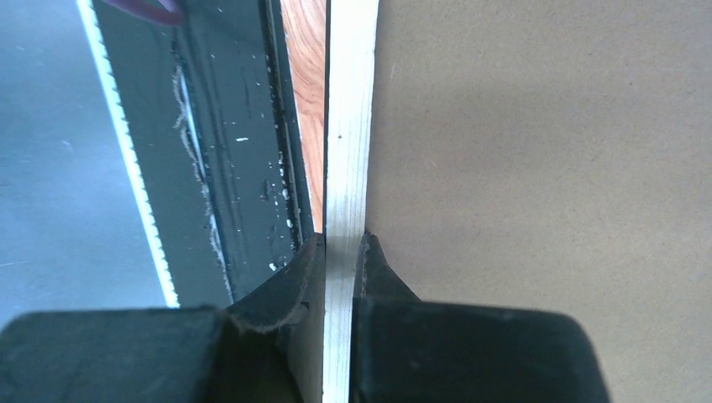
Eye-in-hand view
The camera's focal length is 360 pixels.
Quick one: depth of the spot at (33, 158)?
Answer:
About 29.3 centimetres from the camera.
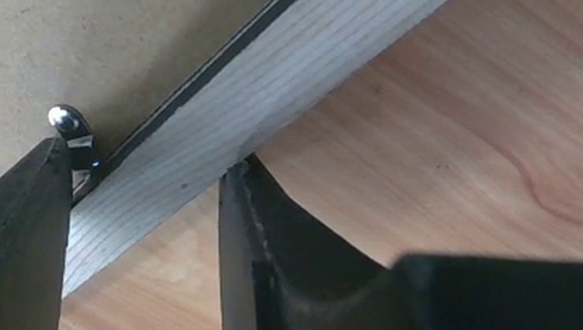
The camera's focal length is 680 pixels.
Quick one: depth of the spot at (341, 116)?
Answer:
About 14.0 centimetres from the camera.
